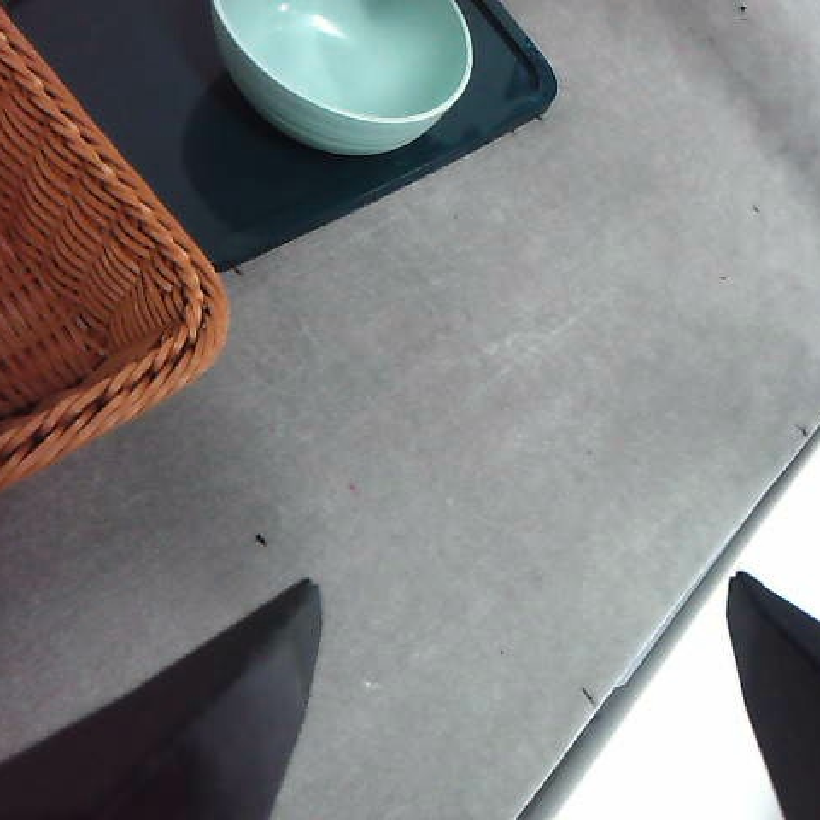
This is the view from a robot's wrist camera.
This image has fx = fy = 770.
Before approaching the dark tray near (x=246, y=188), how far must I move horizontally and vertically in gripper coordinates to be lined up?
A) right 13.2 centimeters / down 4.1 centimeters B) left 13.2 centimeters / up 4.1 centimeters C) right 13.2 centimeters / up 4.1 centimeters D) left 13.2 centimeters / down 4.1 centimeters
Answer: B
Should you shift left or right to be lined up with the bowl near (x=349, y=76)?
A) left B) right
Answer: A
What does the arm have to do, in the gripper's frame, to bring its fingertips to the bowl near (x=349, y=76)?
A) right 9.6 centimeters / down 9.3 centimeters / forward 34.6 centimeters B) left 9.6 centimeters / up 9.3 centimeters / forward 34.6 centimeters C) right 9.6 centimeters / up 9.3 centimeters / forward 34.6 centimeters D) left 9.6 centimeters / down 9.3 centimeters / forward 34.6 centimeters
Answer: B
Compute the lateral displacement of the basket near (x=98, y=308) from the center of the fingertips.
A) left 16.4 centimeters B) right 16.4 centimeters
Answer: A
